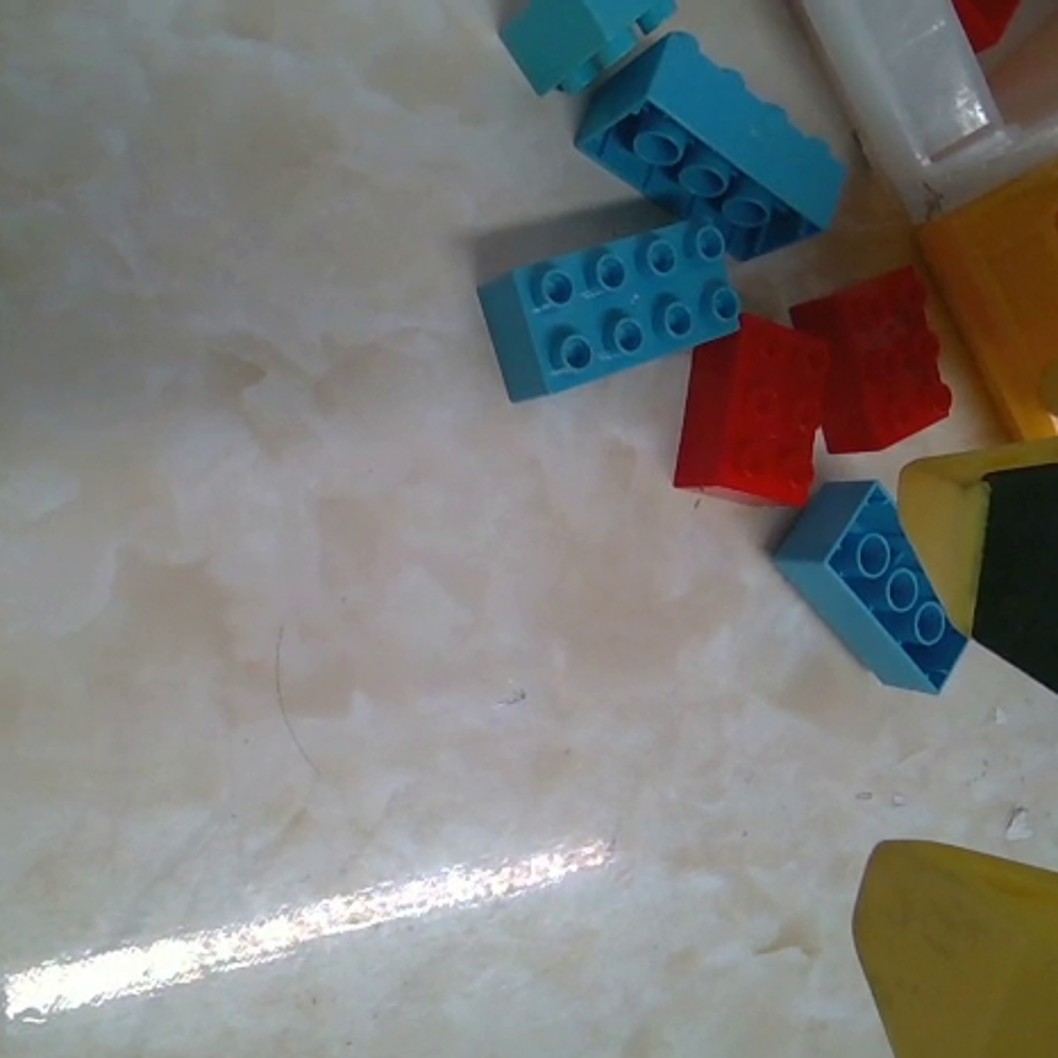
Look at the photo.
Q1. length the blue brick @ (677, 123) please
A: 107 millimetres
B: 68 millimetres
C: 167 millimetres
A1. B

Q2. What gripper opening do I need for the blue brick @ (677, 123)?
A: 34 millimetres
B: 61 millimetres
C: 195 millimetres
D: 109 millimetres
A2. A

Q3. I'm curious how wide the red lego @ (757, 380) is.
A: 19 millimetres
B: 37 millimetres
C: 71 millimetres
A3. B

